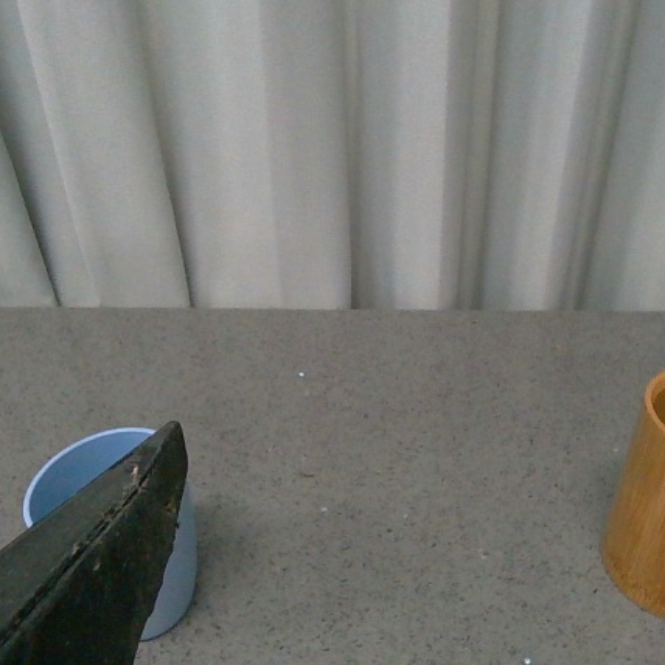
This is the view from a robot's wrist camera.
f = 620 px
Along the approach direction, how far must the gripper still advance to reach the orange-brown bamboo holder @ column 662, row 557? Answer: Around 0.150 metres
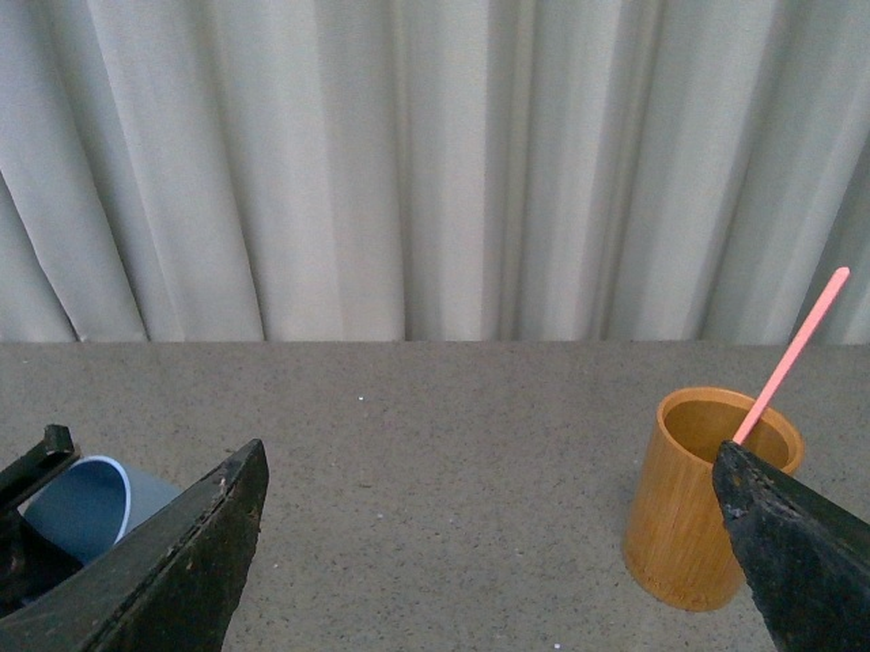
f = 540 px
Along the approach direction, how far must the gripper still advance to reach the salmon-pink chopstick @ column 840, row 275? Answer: Around 0.221 metres
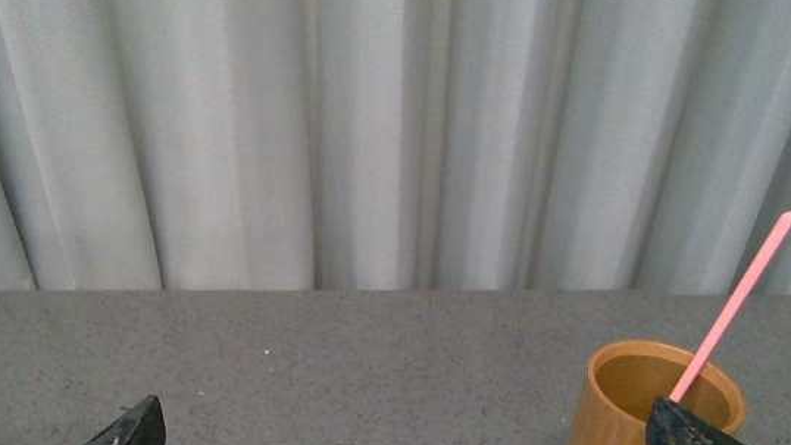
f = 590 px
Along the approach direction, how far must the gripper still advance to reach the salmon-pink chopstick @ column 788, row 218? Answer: Around 0.220 metres
